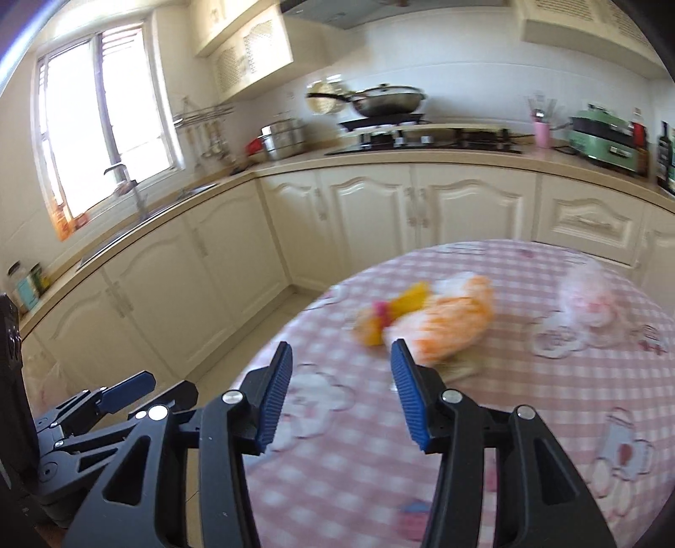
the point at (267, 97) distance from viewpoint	5 feet.
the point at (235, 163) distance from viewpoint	5 feet.
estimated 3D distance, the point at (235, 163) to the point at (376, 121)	4 feet.
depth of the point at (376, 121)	3 feet.
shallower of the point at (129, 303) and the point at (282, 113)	The point at (129, 303).
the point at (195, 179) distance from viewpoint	5 feet.
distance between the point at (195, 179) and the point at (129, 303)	3 feet.
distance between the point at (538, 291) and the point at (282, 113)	5 feet.
